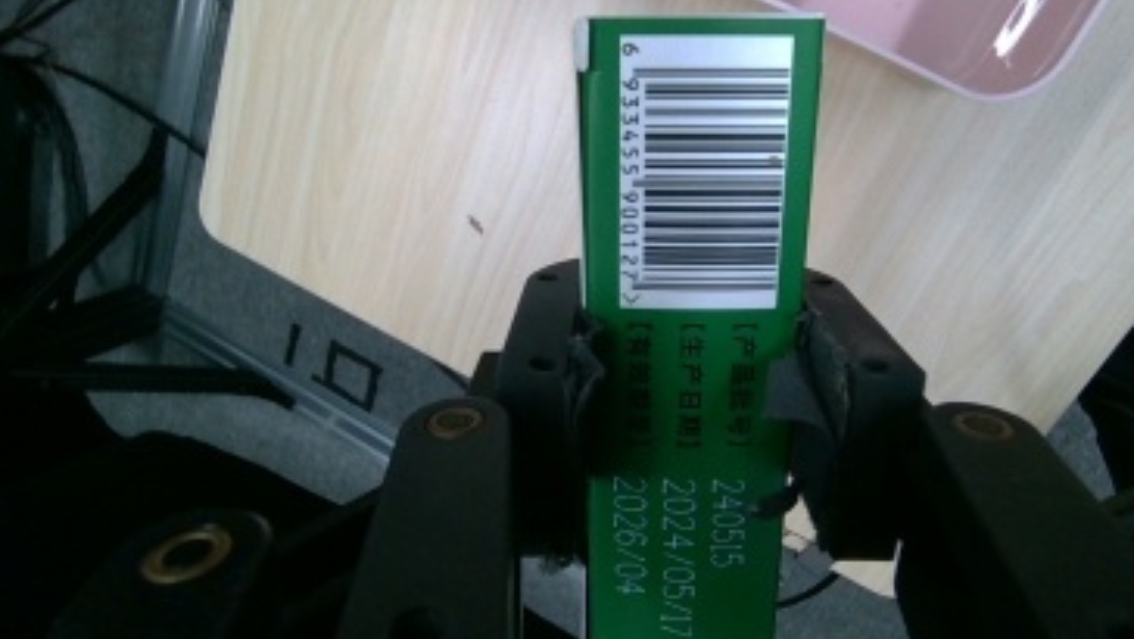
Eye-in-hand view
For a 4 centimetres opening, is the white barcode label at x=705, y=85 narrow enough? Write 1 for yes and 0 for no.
1

